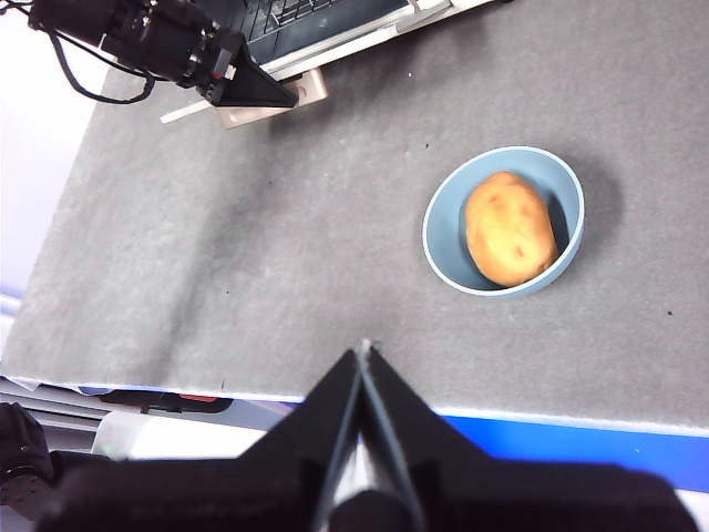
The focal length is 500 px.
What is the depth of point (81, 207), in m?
0.878
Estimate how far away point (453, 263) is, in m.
0.402
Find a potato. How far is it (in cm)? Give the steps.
Location: (507, 224)
Edges: (484, 182), (532, 277)
Apparent size = sqrt((532 - 484)**2 + (277 - 182)**2) = 106 px
Real size ~ 8.3 cm
Distance = focal length * real size / apparent size = 500 * 8.3 / 106 = 39.2 cm
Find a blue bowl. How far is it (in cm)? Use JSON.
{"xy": [540, 166], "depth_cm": 38.3}
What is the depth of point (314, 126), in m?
0.610
